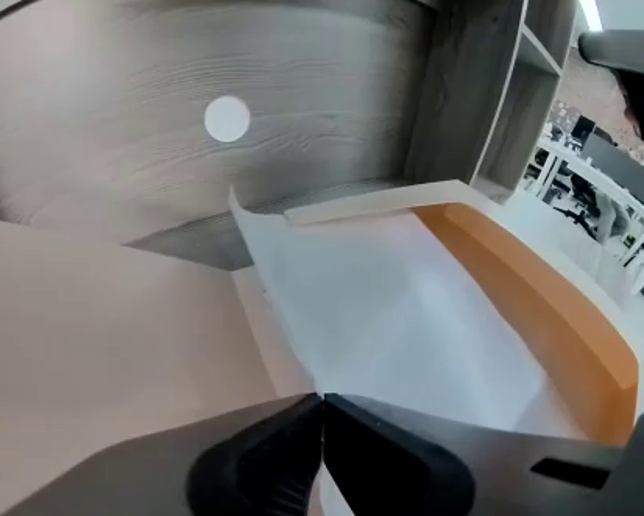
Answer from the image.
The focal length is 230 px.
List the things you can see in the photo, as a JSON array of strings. ["gripper with black fingertips", "white sheet of paper", "orange and white folder or envelope", "grey wood-grain panel", "white round spot on the panel", "grey wooden shelves", "white tables in the background", "ceiling light"]
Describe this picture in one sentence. A gripper with black fingertips is closed near a white sheet of paper that sticks out of an orange-and-white folder or envelope, in front of a grey wood-grain panel, with a cluttered room in the background.
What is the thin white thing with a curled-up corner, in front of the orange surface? A sheet of paper
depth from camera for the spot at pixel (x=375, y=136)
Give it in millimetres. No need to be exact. 345
